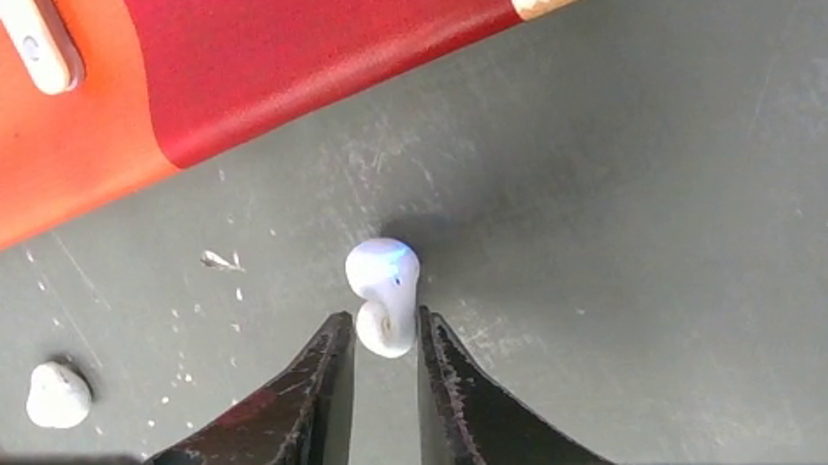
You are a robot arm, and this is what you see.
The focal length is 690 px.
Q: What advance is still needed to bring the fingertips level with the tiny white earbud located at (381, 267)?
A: 0.4 inches
